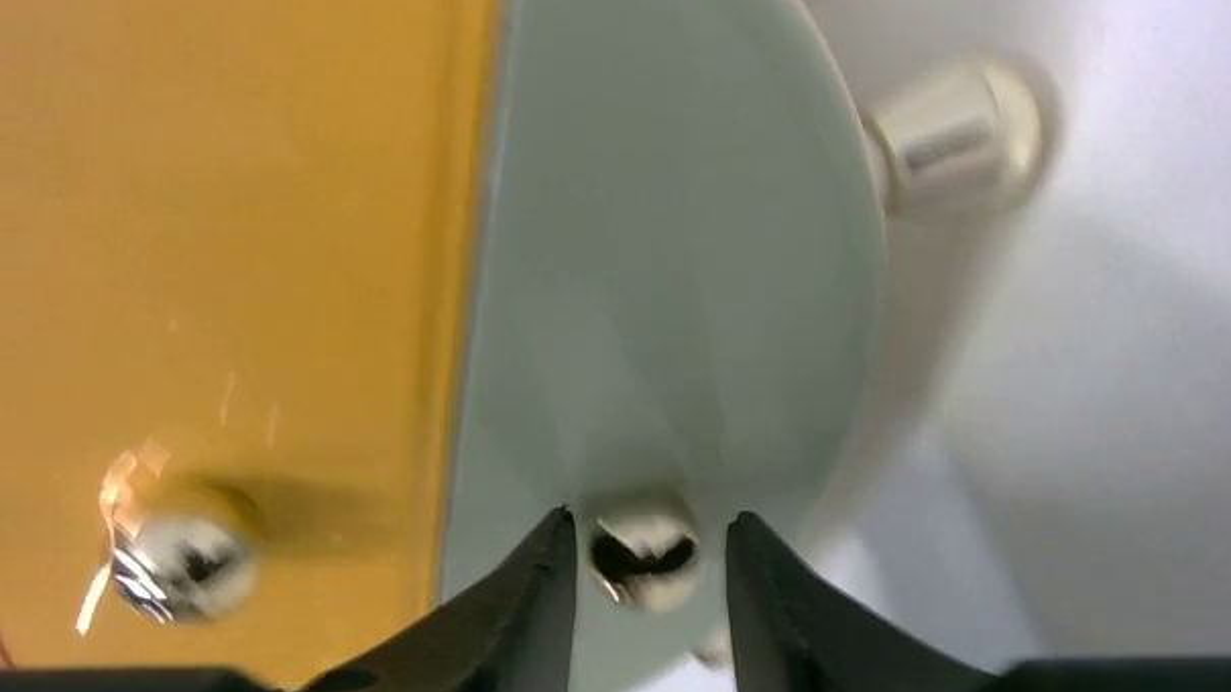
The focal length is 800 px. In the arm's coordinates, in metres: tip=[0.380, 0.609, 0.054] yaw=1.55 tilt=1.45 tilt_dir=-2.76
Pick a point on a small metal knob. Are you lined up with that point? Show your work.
Small metal knob: pixel (646, 546)
Going straight down, the gripper lands at: (651, 527)
Offset right in the picture ~ -0.002 m
Offset up in the picture ~ -0.004 m
Picture right, in the arm's axes = (cos(yaw), sin(yaw)) = (cos(1.55), sin(1.55)) = (0.021, 1.000)
Picture up, in the arm's axes = (-sin(yaw), cos(yaw)) = (-1.000, 0.021)
Move = offset right * picture right + offset up * picture up = -0.002 * (0.021, 1.000) + (-0.004) * (-1.000, 0.021) = (0.004, -0.002) m
Goal = tip + move = (0.380, 0.609) + (0.004, -0.002) = (0.384, 0.607) m
Distance to move = sqrt(0.004**2 + (-0.002)**2) = 0.004 m
Lined up (within 0.02 m)? 0.004 < 0.02, so yes
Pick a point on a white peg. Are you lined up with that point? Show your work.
White peg: pixel (953, 123)
Going straight down, the gripper lands at: (651, 527)
Offset right in the picture ~ 0.049 m
Offset up in the picture ~ 0.062 m
Picture right, in the arm's axes = (cos(yaw), sin(yaw)) = (cos(1.55), sin(1.55)) = (0.021, 1.000)
Picture up, in the arm's axes = (-sin(yaw), cos(yaw)) = (-1.000, 0.021)
Move = offset right * picture right + offset up * picture up = 0.049 * (0.021, 1.000) + 0.062 * (-1.000, 0.021) = (-0.061, 0.050) m
Goal = tip + move = (0.380, 0.609) + (-0.061, 0.050) = (0.319, 0.659) m
Distance to move = sqrt((-0.061)**2 + 0.050**2) = 0.079 m
Lined up (within 0.02 m)? 0.079 >= 0.02, so no
